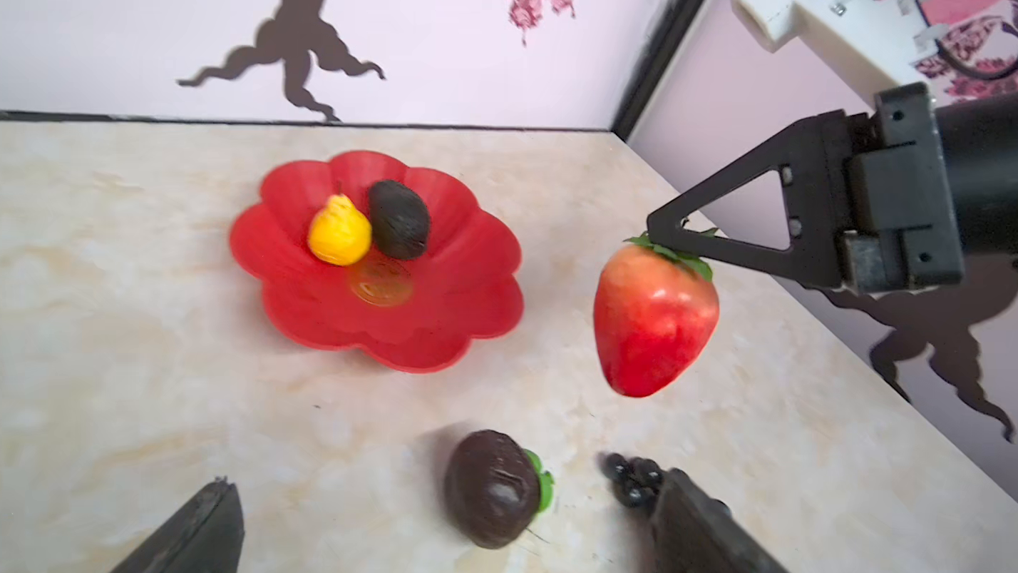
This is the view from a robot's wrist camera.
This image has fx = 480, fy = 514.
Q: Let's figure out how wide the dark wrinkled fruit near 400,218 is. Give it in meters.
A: It's about 0.056m across.
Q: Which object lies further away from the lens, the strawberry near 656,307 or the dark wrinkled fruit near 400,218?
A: It would be the dark wrinkled fruit.
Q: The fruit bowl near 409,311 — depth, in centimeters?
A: I'd estimate 43.0cm.
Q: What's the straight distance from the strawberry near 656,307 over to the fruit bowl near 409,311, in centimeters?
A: It comes to 23.8cm.
